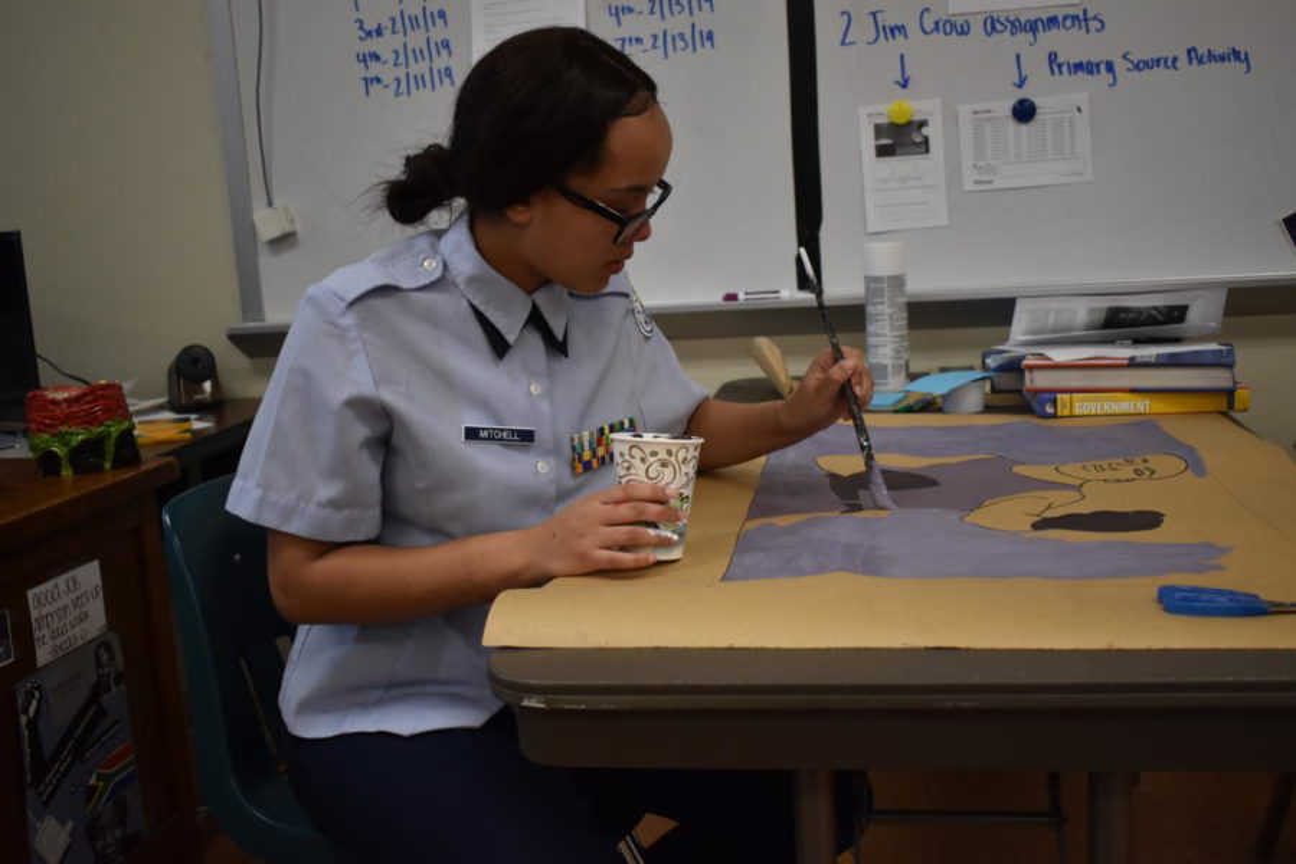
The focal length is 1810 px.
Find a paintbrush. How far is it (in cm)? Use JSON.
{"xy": [846, 388], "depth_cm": 198.5}
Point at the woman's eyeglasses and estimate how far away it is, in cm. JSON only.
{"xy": [619, 218], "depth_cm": 179.1}
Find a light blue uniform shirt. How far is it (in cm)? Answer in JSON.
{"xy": [418, 455], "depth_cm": 177.2}
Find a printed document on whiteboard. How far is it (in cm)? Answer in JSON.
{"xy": [903, 169], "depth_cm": 298.2}
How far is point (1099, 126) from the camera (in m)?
2.900
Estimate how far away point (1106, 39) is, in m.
2.873
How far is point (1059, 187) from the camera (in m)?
2.932
